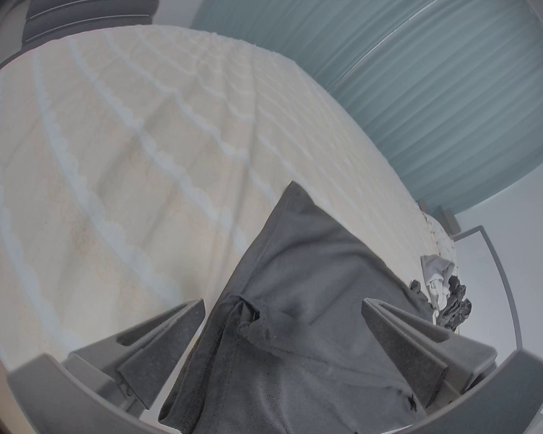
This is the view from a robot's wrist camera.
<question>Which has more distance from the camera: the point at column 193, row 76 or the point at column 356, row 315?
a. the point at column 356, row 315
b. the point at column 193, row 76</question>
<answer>b</answer>
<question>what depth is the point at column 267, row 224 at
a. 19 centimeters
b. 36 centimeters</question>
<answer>a</answer>
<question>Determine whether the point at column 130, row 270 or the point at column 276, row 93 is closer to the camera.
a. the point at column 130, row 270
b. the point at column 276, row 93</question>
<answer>a</answer>
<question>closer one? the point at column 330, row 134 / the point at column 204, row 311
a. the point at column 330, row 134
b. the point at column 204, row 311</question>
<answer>b</answer>
